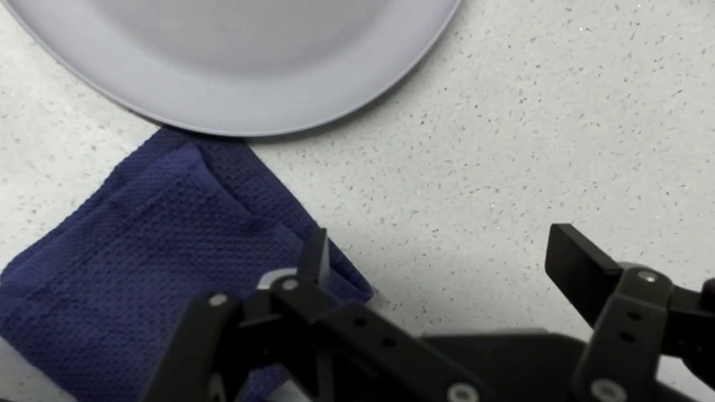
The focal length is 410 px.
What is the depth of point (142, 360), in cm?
25.0
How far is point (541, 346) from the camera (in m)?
0.09
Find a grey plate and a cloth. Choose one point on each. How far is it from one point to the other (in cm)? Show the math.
Grey plate: at (251, 95), depth ≈ 23.6 cm
Cloth: at (140, 273), depth ≈ 25.4 cm
Gap in the image plane ≈ 13.0 cm
Depth gap = 25.4 - 23.6 = 1.8 cm
Straight-line distance = √(gap in the image plane² + depth gap²) = √(13.0² + 1.8²) = 13.1 cm
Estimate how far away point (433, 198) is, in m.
0.27
